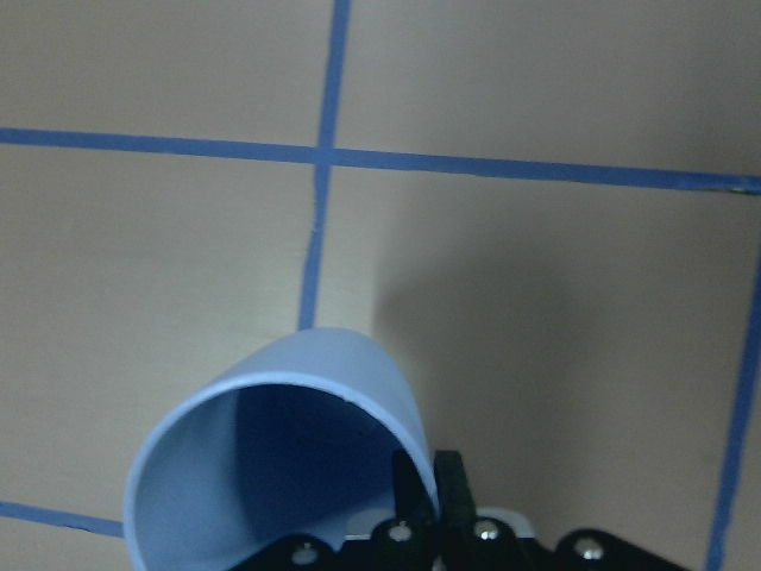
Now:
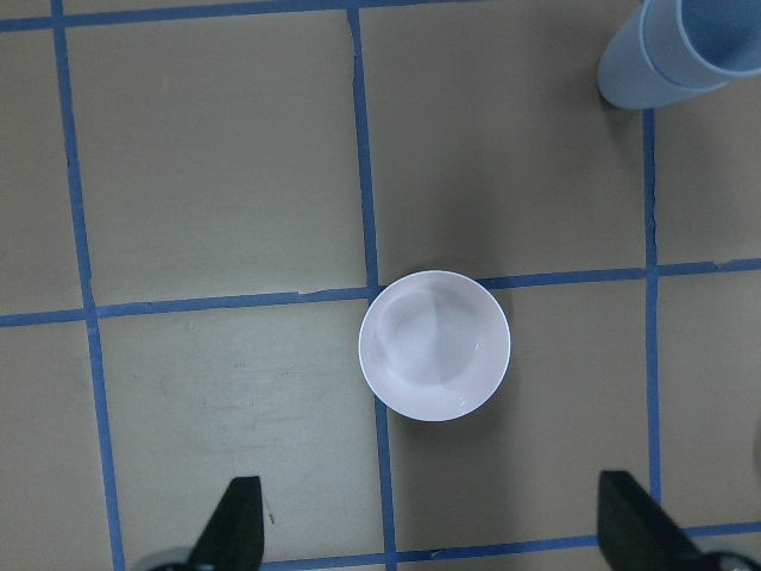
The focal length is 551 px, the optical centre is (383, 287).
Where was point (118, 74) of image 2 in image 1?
[14, 206]
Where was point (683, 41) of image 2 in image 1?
out of view
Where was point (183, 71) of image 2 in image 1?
[90, 216]
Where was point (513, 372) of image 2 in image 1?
out of view
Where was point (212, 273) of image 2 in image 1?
[83, 481]
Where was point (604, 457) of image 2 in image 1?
out of view
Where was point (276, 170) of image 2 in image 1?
[184, 365]
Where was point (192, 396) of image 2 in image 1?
out of view
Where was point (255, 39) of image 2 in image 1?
[185, 188]
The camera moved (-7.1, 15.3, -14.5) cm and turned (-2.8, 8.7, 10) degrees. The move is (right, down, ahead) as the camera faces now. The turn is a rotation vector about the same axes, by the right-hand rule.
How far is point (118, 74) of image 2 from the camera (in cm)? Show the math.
In image 1: (14, 206)
Lens distortion: small
With the camera's turn undone = (14, 206) rotated by (2.8, -8.7, -10) degrees = (-137, 248)
Shift in x = -137 − 118 = -255 px
Pixels from centre = -137 − 383 = -520 px
Depth = (focal length × move right − pixels from centre × move ahead) ÷ shift = (551 × (-7.1) − (-520) × (-14.5)) ÷ (-255) = (-3912.1 − 7540) ÷ (-255) = -11452.1 ÷ (-255) = 44.9 cm
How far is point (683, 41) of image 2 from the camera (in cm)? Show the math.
In image 1: out of view, so can't triangulate
Depth ≈ 32.8 cm
